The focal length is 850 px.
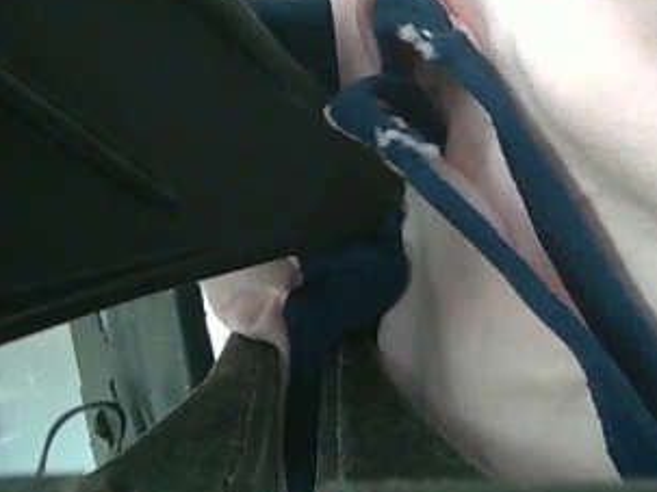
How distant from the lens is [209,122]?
4.08 inches

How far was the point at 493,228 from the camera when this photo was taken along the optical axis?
10.3 cm

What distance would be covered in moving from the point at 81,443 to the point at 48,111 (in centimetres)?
32.7

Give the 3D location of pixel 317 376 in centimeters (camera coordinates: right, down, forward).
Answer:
(-0.1, 1.9, 12.3)

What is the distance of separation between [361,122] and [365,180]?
0.011 m

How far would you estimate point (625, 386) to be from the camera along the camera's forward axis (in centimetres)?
9.5

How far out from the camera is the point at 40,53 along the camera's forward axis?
0.297 ft

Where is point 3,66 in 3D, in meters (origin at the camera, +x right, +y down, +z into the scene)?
(-0.034, -0.019, 0.088)

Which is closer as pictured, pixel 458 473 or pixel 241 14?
pixel 458 473

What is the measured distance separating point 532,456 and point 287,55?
62 mm

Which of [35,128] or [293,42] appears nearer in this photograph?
[35,128]

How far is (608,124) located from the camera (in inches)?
3.76

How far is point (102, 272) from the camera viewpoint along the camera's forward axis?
0.332ft

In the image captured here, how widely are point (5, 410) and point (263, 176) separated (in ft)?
1.751

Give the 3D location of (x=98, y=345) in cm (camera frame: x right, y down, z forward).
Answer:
(-8.4, 3.7, 31.7)

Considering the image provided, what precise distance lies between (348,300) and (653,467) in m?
0.048

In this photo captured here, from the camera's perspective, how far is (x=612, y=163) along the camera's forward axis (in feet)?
0.317

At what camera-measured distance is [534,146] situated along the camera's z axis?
102 mm

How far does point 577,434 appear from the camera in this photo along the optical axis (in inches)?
4.28

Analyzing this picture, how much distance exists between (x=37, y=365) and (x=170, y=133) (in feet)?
1.222

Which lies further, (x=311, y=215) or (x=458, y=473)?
(x=311, y=215)
